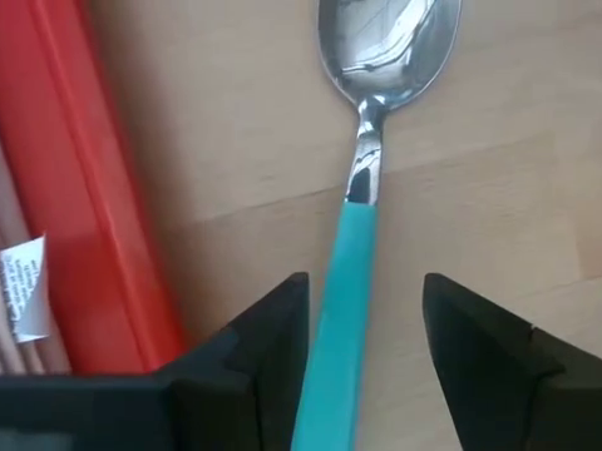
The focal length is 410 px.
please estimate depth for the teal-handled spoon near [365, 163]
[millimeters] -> roughly 119 mm
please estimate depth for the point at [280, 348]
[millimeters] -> roughly 70 mm
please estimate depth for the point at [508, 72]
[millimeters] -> roughly 115 mm
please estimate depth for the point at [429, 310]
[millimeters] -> roughly 105 mm
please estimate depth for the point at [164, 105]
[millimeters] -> roughly 124 mm
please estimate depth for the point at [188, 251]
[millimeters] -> roughly 126 mm
